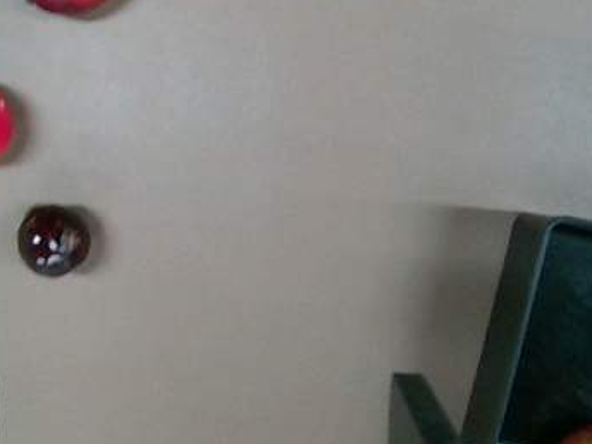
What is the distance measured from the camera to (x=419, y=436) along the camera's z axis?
0.132 metres

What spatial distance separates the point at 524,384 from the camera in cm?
58.2

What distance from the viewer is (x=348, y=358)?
1.918ft

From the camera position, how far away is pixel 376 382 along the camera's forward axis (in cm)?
58.7

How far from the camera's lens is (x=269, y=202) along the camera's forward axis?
0.570 metres

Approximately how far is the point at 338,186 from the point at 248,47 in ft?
0.458

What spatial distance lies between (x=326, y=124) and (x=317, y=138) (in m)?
0.014

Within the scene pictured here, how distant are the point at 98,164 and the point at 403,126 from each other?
0.864ft

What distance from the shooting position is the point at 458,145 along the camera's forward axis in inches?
21.93

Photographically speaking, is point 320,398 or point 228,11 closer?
point 228,11

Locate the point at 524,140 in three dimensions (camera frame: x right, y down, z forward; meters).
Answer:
(0.184, -0.067, 0.554)

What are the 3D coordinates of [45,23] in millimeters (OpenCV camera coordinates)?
(-221, -175, 557)

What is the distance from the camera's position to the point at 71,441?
1.991ft

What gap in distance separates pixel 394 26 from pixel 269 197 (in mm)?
176

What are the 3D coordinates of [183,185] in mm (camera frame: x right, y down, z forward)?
(-98, -32, 571)

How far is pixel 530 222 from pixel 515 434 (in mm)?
188

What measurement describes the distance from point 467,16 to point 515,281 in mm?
213

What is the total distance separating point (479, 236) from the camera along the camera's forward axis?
0.566 m

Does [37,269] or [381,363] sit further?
[381,363]

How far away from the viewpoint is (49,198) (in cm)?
57.8

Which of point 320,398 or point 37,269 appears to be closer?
point 37,269
